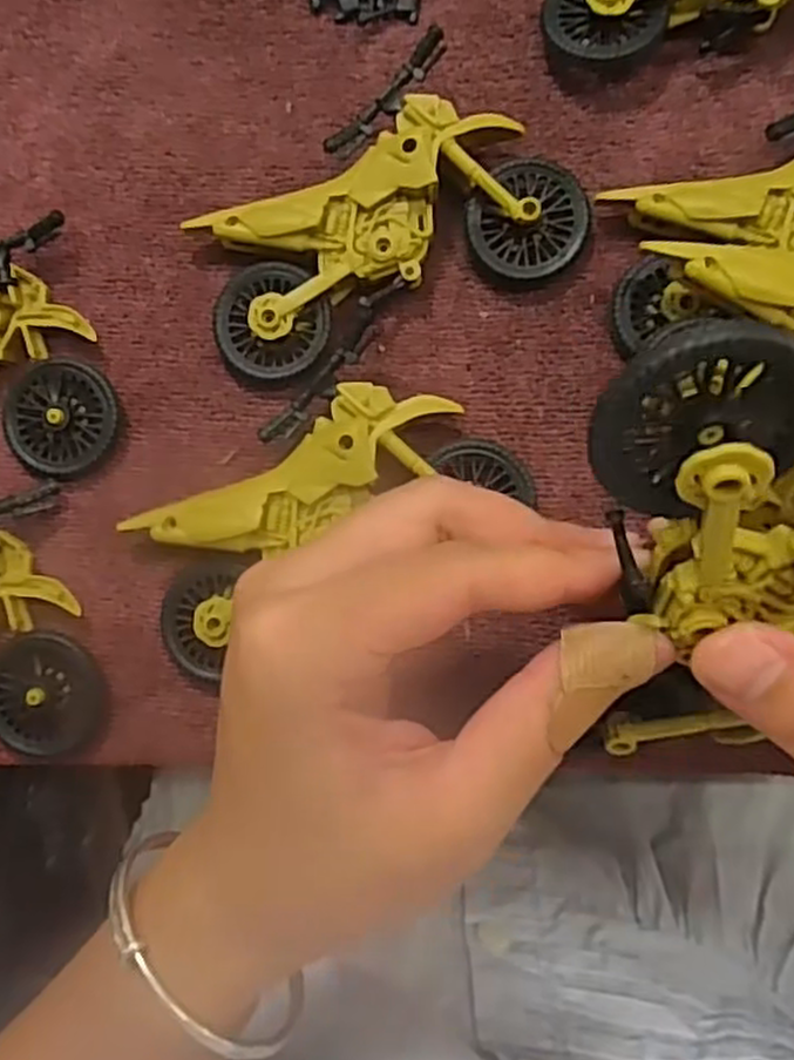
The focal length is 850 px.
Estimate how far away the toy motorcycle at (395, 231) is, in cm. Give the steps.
Endpoints: (212, 324), (579, 182)
Real size: about 12.2 cm
Apparent size = sqrt((579 - 212)^2 + (324 - 182)^2) = 394 px
Distance = focal length * real size / apparent size = 850 * 12.2 / 394 = 26.3 cm
